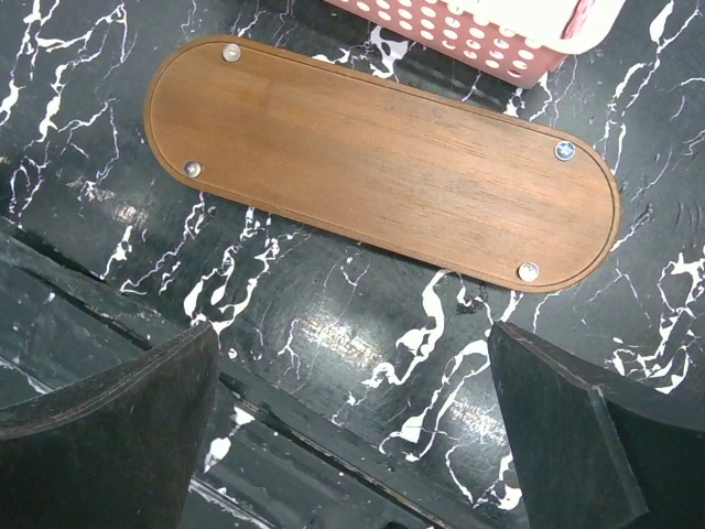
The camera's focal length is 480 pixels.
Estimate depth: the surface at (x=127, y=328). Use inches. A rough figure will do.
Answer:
14 in
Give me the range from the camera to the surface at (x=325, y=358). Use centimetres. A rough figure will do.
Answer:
33 cm
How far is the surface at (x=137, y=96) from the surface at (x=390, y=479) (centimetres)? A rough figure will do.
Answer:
32 cm
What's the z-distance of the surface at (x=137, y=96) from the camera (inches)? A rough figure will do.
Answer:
13 in
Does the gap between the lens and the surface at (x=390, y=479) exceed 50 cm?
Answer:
No
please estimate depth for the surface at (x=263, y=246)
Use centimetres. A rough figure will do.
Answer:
33 cm
